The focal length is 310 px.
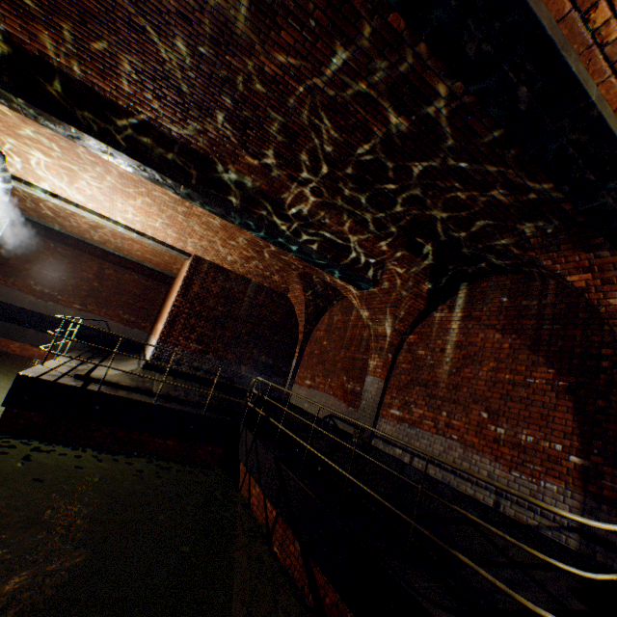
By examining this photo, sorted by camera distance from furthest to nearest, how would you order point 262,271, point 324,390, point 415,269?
point 262,271 → point 324,390 → point 415,269

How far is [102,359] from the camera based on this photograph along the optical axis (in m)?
11.2

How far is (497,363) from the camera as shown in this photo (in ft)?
18.2

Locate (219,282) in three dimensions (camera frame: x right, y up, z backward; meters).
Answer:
(-3.10, 0.89, -10.73)

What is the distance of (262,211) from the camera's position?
20.0 feet

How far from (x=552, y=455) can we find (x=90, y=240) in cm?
1640

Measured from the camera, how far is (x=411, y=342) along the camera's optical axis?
7.49m

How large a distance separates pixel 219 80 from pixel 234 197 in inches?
86.9

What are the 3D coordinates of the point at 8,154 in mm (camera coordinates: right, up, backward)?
(-7457, 3818, -7660)

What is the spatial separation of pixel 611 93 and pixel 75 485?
10.3 metres

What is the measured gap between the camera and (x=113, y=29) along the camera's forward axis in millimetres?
3559

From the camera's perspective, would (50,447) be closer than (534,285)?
No

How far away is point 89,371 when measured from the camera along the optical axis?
323 inches

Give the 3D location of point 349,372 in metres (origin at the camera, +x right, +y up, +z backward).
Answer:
(1.20, -1.88, -9.07)

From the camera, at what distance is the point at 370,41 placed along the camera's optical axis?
8.66 feet

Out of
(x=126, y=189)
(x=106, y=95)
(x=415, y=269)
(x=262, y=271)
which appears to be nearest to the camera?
(x=106, y=95)

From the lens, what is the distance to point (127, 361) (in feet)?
37.6

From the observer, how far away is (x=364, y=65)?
2891 mm

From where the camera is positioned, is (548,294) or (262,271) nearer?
(548,294)

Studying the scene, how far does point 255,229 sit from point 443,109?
4.29m

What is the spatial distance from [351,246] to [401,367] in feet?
10.5

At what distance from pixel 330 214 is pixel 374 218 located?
82cm

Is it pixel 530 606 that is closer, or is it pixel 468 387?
pixel 530 606
